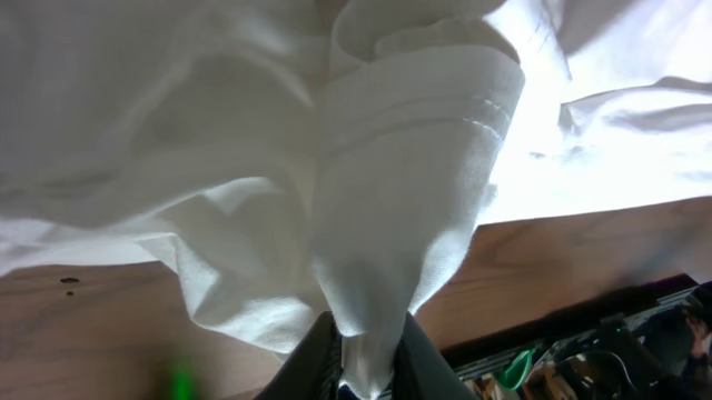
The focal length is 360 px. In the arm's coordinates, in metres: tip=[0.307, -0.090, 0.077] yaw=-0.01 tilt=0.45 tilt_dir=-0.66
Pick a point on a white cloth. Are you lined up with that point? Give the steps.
White cloth: at (253, 146)
Spot straight below the gripper: (286, 157)
Error right in the picture ≈ -0.012 m
Error up in the picture ≈ 0.007 m
Picture right, in the arm's axes = (cos(yaw), sin(yaw)) = (cos(-0.01), sin(-0.01)) = (1.000, -0.010)
Picture up, in the arm's axes = (-sin(yaw), cos(yaw)) = (0.010, 1.000)
Move = error right × picture right + error up × picture up = -0.012 × (1.000, -0.010) + 0.007 × (0.010, 1.000) = (-0.012, 0.007) m
Target = tip + move = (0.307, -0.090) + (-0.012, 0.007) = (0.295, -0.083) m
Distance to move = √((-0.012)² + 0.007²) = 0.014 m
Lined up (within 0.02 m)? 0.014 < 0.02, so yes
